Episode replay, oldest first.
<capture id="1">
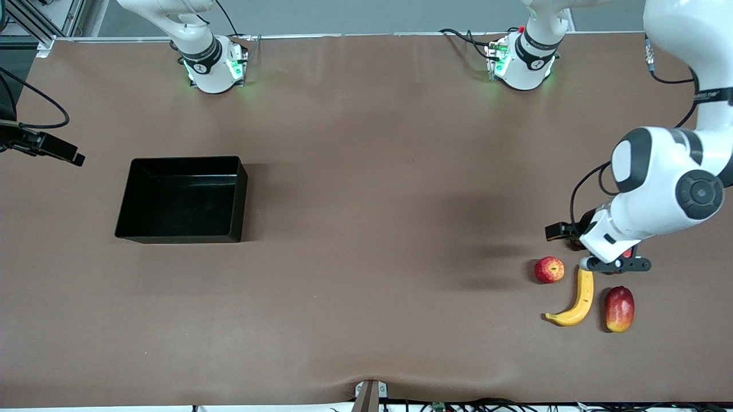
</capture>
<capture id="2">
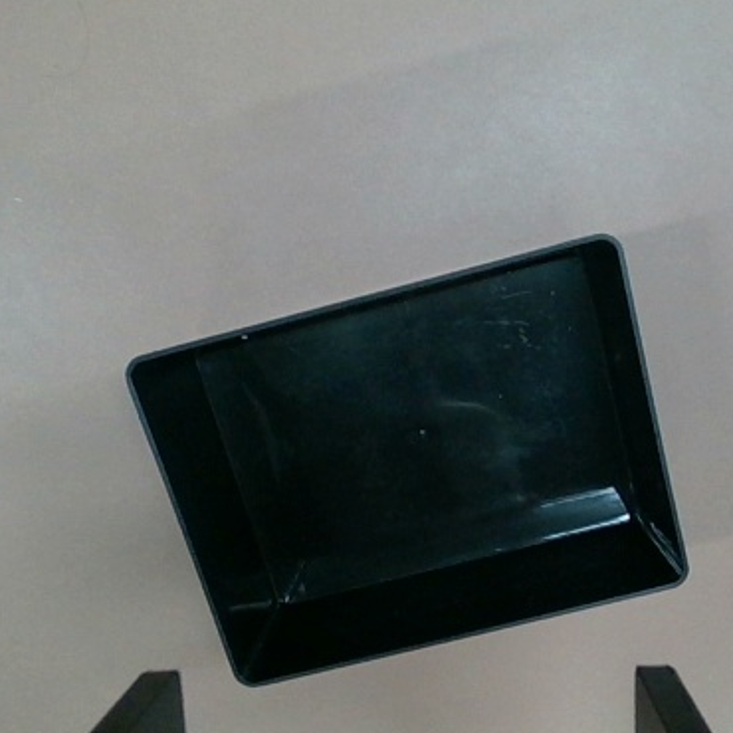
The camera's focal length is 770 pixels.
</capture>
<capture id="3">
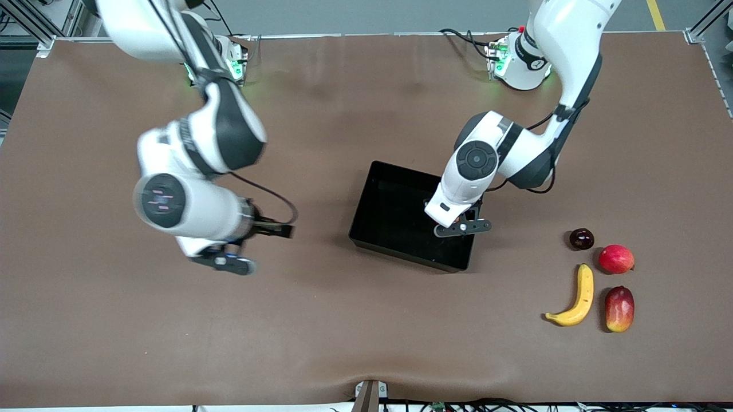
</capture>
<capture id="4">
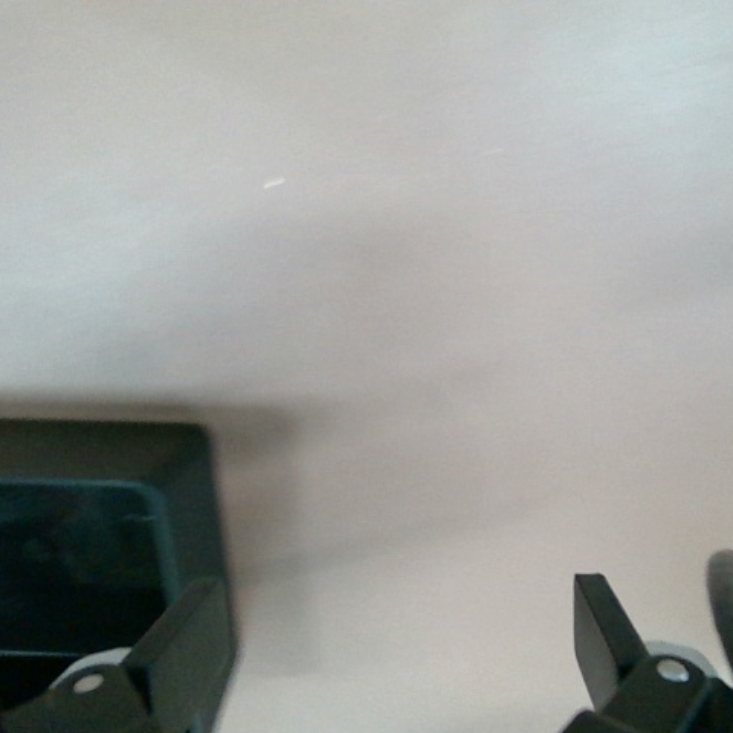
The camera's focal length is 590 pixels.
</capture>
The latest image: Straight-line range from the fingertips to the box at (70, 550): 38.2cm.
